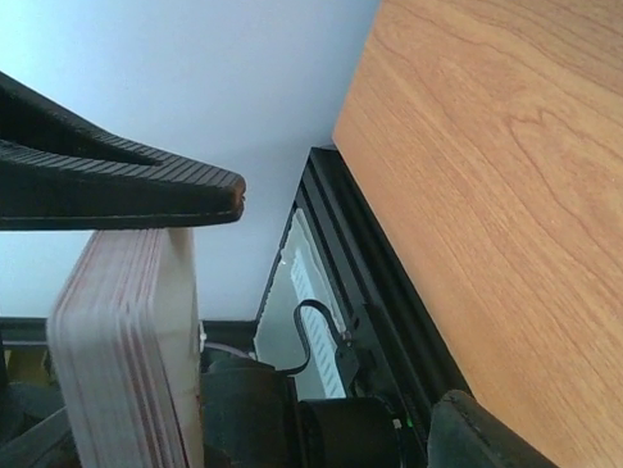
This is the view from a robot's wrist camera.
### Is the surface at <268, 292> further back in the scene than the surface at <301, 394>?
Yes.

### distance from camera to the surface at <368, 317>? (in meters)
0.365 metres.

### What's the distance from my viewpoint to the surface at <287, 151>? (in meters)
0.523 metres.

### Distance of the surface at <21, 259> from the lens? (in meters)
0.531 metres.

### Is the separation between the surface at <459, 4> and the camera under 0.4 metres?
Yes.

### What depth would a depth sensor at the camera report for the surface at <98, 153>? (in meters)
0.095 metres.

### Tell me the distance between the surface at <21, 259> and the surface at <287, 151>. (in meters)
0.315 metres.

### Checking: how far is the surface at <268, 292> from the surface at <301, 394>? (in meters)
0.178 metres.

